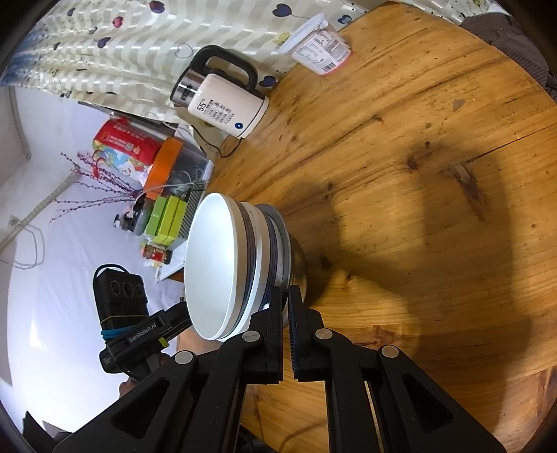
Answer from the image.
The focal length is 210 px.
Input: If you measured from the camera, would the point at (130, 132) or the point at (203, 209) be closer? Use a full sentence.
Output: Measured from the camera, the closer of the point at (130, 132) and the point at (203, 209) is the point at (203, 209).
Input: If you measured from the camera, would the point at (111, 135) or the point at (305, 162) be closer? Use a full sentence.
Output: Measured from the camera, the closer of the point at (111, 135) and the point at (305, 162) is the point at (305, 162).
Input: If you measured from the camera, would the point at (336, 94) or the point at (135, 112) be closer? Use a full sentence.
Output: Measured from the camera, the closer of the point at (336, 94) and the point at (135, 112) is the point at (336, 94).
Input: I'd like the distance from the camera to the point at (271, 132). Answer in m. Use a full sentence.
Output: Looking through the camera, the point at (271, 132) is about 0.387 m away.
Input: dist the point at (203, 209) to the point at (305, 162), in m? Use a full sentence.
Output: The Euclidean distance from the point at (203, 209) to the point at (305, 162) measures 0.149 m.
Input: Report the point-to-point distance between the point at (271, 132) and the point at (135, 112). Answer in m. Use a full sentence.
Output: The distance of the point at (271, 132) from the point at (135, 112) is about 0.522 m.
